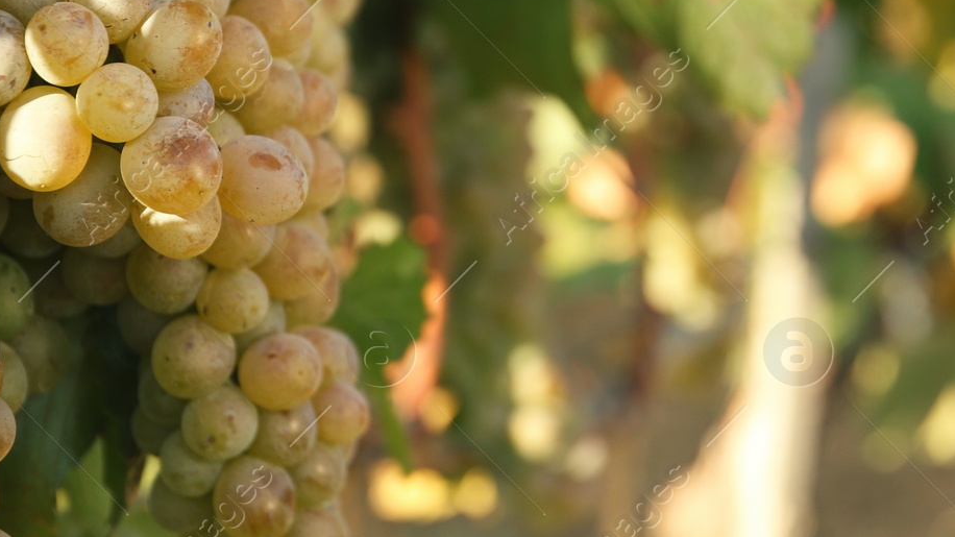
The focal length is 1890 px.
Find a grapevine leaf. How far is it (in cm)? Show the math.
Location: (386, 324)
Edge pixels: (389, 242), (389, 453)
Size in the image = 453 - 242 = 211 px
Real size ≈ 3.9 cm
Depth = focal length × real size / size in the image = 1890 × 3.9 / 211 = 34.9 cm
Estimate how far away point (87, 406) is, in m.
0.296
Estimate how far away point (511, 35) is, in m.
0.416
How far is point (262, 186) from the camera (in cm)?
26.7
